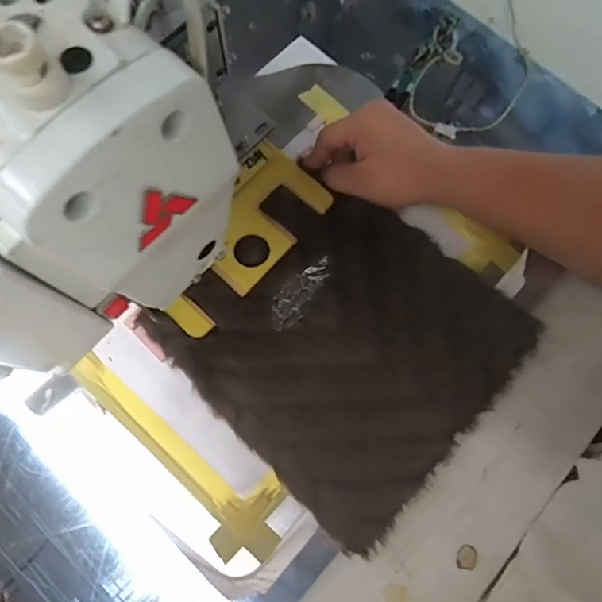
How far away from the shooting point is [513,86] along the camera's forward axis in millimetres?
498

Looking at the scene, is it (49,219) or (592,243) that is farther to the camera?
(592,243)

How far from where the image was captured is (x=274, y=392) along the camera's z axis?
15.25 inches

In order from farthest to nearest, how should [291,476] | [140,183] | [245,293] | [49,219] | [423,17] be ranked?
[423,17] → [245,293] → [291,476] → [140,183] → [49,219]

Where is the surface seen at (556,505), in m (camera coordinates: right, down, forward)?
(0.208, 0.167, 0.378)

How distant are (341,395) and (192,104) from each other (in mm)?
266

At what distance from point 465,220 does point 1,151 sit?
0.374 metres

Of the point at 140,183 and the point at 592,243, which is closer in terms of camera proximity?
the point at 140,183

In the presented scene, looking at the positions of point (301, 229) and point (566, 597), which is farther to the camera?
point (301, 229)

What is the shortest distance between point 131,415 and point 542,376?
1.185 ft

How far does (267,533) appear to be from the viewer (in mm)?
371

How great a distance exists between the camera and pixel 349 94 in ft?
1.568

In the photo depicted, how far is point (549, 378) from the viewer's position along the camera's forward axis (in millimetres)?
419

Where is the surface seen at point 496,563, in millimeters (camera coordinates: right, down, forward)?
(163, 219, 387)

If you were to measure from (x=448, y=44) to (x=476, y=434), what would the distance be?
1.312ft

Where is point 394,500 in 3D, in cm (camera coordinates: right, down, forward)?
(7.5, 16.0, 37.1)

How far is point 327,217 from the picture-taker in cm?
42.6

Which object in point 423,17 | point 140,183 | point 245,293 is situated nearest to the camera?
point 140,183

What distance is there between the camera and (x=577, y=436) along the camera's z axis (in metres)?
0.406

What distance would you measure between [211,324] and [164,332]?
1.58 inches

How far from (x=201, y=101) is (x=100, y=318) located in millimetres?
139

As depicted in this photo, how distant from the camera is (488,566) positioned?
0.387 m

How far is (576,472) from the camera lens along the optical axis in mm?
391
